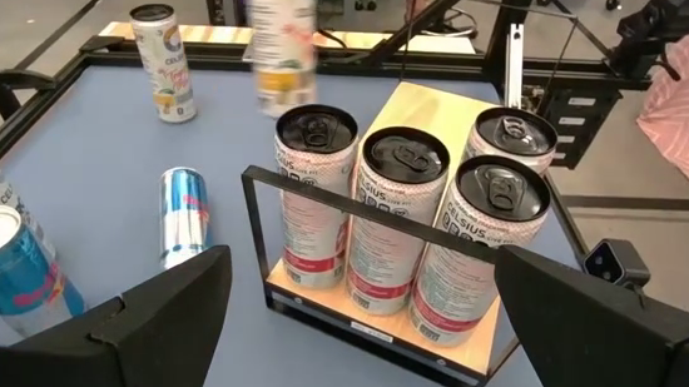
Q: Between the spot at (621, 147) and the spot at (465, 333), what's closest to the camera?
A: The spot at (465, 333).
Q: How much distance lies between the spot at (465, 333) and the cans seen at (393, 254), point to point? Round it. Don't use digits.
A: Nine centimetres.
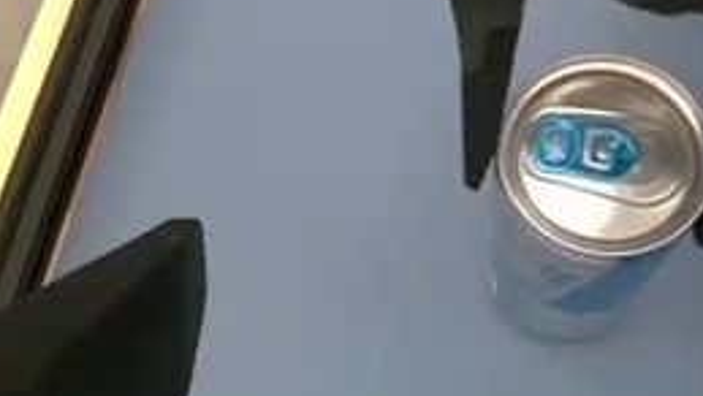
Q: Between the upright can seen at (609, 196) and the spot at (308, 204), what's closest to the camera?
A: The upright can seen at (609, 196).
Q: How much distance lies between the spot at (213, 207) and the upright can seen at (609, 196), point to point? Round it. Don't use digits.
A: Twenty centimetres.
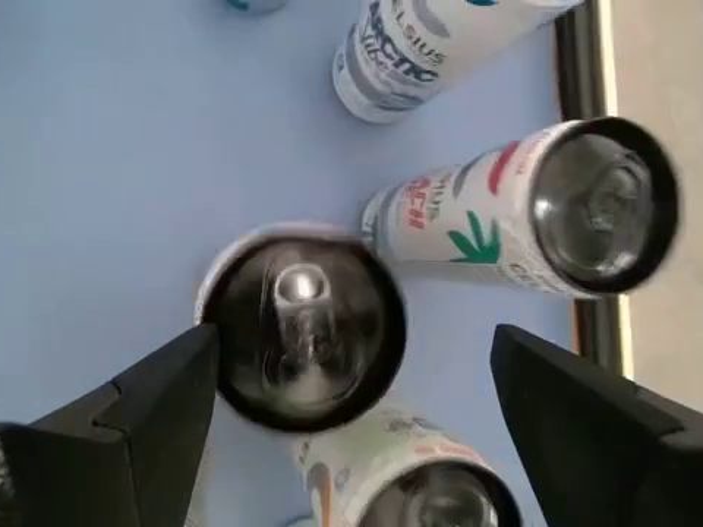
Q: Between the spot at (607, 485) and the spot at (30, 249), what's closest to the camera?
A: The spot at (607, 485).
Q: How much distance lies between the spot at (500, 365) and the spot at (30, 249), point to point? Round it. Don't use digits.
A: Twenty-four centimetres.
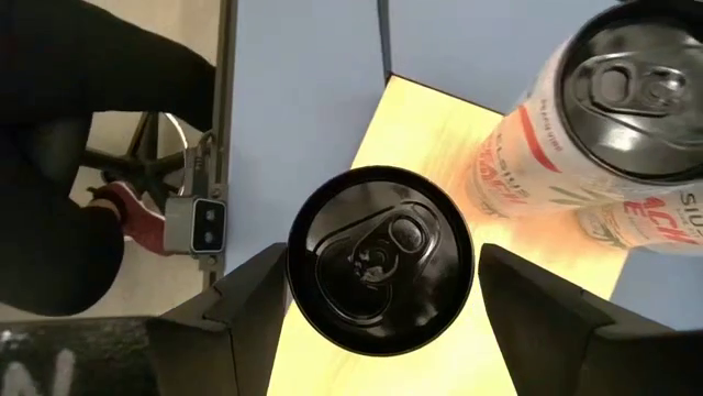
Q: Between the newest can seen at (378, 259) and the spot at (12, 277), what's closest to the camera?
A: The newest can seen at (378, 259).
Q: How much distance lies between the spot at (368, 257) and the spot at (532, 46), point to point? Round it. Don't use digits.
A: Thirty-one centimetres.
